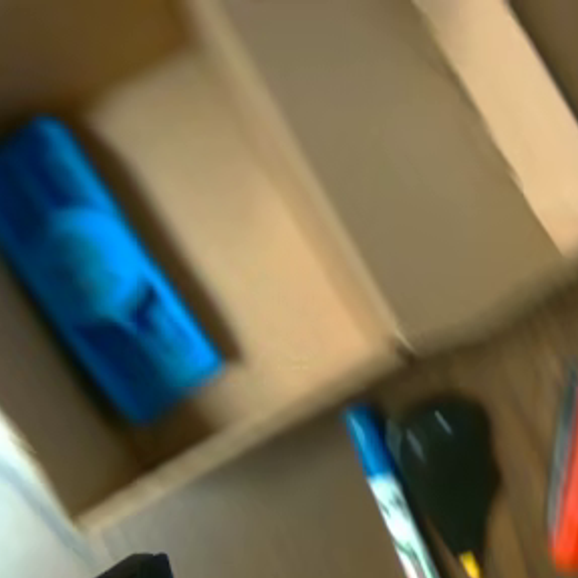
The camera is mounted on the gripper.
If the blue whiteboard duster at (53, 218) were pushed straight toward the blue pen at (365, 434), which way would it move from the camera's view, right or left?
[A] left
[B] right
[B]
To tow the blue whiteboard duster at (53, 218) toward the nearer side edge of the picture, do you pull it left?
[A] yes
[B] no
[A]
